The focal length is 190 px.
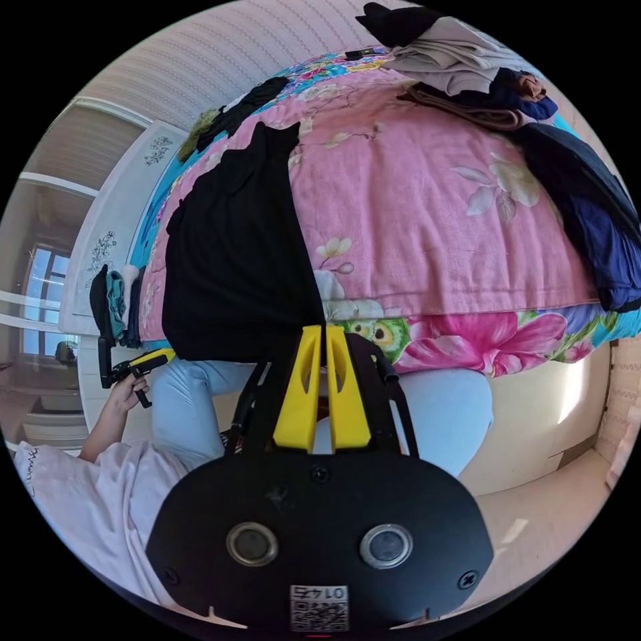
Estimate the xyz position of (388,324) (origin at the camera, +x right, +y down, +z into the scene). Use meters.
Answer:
(0.075, -0.002, 0.194)

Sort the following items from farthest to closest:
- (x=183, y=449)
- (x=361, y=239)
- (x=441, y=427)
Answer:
1. (x=183, y=449)
2. (x=361, y=239)
3. (x=441, y=427)

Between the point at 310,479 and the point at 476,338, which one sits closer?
the point at 310,479

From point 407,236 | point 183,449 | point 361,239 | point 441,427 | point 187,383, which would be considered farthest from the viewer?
point 187,383

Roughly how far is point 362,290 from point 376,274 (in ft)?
0.075

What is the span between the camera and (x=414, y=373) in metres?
0.190

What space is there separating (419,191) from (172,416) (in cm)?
60.3

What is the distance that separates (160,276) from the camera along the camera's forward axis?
17.89 inches

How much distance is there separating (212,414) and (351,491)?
0.503m

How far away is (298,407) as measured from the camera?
6.9cm

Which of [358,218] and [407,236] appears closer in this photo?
[407,236]

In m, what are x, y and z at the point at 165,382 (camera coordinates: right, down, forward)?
(-0.406, 0.149, 0.382)

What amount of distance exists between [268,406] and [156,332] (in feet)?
2.099

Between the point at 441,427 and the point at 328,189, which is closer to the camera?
the point at 441,427

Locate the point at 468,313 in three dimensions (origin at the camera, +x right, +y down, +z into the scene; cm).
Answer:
(14.7, -1.3, 15.0)

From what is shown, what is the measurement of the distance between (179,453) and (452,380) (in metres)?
0.464

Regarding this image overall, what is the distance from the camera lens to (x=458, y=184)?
142 mm

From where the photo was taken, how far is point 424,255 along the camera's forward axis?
0.159 metres

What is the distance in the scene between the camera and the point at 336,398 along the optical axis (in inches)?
2.86

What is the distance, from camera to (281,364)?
8.8 centimetres

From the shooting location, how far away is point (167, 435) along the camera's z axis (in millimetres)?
288

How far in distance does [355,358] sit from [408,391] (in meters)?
0.130

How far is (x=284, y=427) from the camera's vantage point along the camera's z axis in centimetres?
6.2
